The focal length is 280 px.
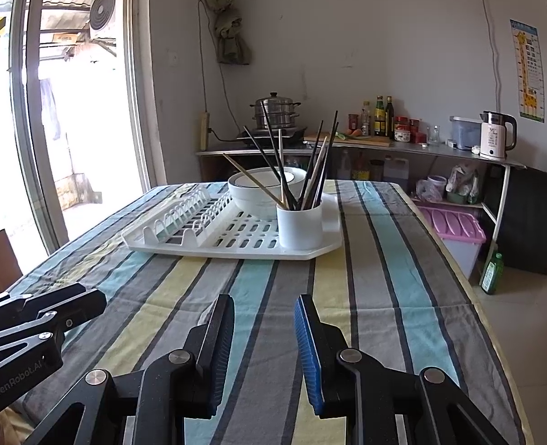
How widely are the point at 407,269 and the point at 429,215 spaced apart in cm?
131.1

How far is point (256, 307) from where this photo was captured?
310mm

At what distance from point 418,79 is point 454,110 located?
295 millimetres

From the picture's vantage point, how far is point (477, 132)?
1184mm

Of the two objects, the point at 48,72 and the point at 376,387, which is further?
the point at 48,72

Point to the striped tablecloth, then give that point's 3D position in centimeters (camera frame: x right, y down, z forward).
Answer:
(355, 292), at (10.1, 8.4, 32.5)

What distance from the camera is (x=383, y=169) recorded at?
5.233 feet

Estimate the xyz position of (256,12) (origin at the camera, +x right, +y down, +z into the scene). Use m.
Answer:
(-0.101, -1.474, 1.551)

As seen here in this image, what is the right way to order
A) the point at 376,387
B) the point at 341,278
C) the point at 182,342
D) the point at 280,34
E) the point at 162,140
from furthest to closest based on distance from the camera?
the point at 280,34 → the point at 162,140 → the point at 341,278 → the point at 182,342 → the point at 376,387

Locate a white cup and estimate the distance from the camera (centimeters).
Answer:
(300,224), 39.0 centimeters

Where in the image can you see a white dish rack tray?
(174, 249)

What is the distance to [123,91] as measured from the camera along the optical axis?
1230 millimetres

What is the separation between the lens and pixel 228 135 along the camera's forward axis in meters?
1.864

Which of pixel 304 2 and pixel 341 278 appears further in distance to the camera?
pixel 304 2

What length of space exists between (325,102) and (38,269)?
1747 mm

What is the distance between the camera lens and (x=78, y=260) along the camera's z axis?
0.429 meters

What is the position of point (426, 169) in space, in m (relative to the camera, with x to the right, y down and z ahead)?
(0.985, -0.345, 1.578)

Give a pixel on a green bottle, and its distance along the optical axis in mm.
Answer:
[491, 272], 1163 mm

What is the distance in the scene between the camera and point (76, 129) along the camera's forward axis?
2473mm

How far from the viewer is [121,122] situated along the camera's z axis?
132.1 cm

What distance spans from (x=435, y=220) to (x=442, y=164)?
42.1 cm

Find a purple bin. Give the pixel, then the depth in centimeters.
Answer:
(454,227), 127.4 centimeters
